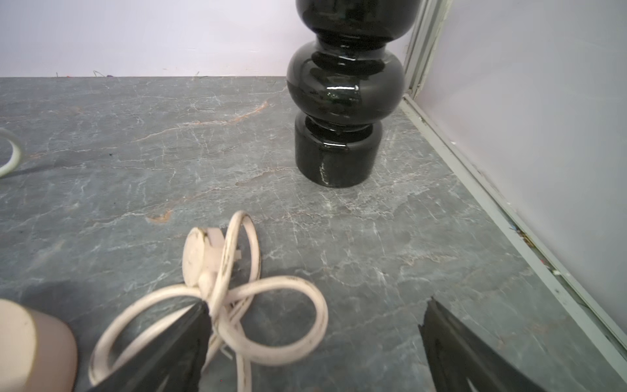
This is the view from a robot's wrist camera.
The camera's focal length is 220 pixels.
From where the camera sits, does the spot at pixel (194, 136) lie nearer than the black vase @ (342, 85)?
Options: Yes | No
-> No
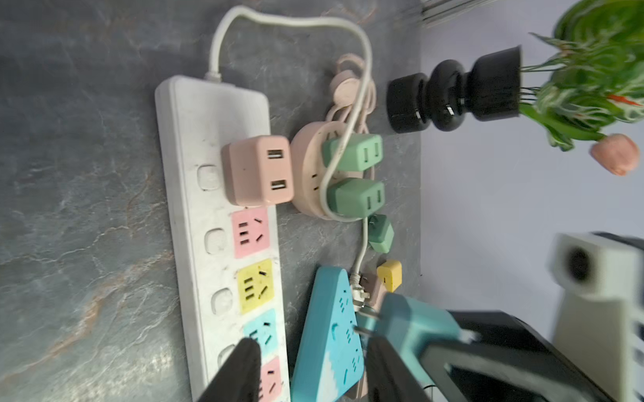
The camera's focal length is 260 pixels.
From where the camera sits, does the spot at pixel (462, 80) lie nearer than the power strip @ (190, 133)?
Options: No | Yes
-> No
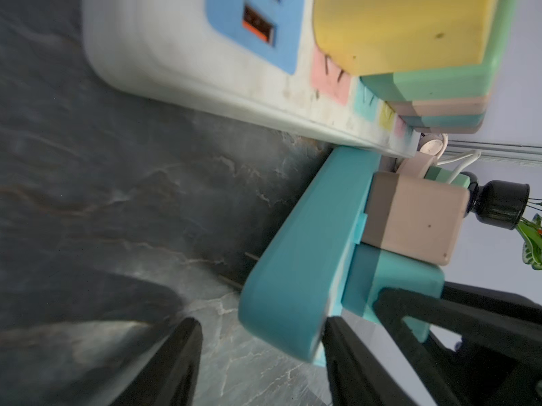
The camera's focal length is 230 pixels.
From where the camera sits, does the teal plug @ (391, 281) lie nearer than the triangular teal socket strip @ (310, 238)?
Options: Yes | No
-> No
